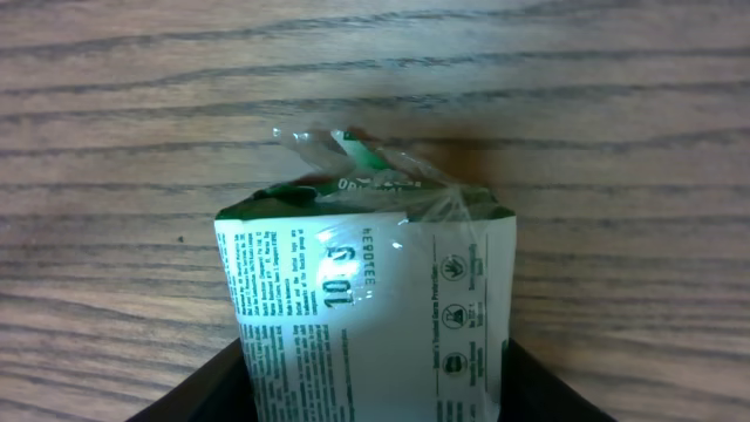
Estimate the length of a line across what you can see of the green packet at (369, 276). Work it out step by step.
Real size ≈ 5.0 cm
Opposite edges: (227, 276), (511, 276)
Apparent size = 511 - 227 = 284 px
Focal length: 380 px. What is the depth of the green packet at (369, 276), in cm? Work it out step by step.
Depth = focal length * real size / apparent size = 380 * 5.0 / 284 = 6.7 cm
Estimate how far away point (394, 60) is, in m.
0.088
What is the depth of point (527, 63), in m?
0.085
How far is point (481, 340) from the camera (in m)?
0.068
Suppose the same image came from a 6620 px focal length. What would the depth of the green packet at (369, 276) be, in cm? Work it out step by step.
Depth = focal length * real size / apparent size = 6620 * 5.0 / 284 = 116.5 cm
